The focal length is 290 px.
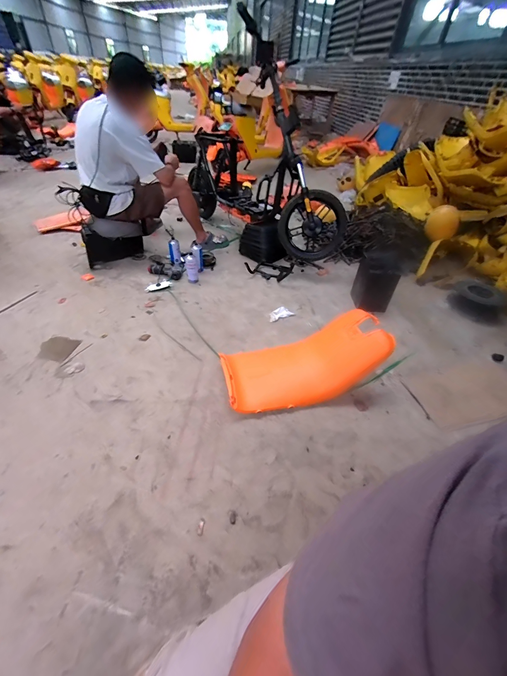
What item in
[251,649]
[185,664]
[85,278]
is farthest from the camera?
[85,278]

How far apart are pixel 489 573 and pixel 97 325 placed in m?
1.570

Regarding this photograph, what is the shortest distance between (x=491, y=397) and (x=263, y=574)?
1.202 meters

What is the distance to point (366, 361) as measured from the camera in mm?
1146

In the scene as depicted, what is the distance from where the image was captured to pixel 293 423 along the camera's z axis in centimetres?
107.6

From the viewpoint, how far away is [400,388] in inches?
49.95

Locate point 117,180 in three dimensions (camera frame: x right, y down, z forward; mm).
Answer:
(-778, -896, 1637)

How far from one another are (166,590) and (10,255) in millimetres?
2151

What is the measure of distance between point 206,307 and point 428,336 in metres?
1.232

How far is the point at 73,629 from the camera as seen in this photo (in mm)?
634

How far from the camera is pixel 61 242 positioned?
2068 millimetres

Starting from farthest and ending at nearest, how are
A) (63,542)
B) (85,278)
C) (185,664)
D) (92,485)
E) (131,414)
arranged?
(85,278) → (131,414) → (92,485) → (63,542) → (185,664)

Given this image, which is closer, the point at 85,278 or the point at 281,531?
the point at 281,531

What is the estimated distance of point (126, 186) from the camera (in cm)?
167.7

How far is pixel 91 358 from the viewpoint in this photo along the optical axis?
4.048 feet

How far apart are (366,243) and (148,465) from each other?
2211mm

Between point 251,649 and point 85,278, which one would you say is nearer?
point 251,649

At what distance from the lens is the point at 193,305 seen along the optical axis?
1.571 metres

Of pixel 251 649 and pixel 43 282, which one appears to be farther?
pixel 43 282

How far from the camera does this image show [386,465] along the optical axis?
97.8 centimetres

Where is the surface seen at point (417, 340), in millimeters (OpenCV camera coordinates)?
(883, 15, 1547)

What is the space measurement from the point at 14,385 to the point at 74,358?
0.716 ft

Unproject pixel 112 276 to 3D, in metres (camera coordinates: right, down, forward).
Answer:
(-0.855, -0.369, 1.734)
